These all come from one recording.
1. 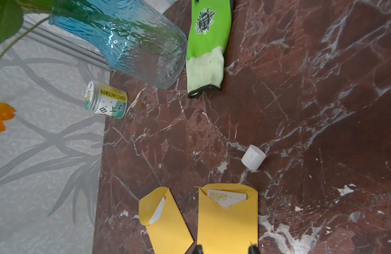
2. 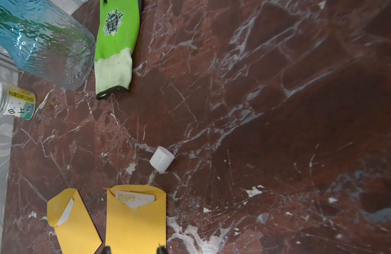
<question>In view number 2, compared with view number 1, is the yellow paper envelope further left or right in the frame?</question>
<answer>Left</answer>
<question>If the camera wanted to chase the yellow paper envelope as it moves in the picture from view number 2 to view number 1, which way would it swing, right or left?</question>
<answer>Right</answer>
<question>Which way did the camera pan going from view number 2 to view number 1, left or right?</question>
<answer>Left</answer>
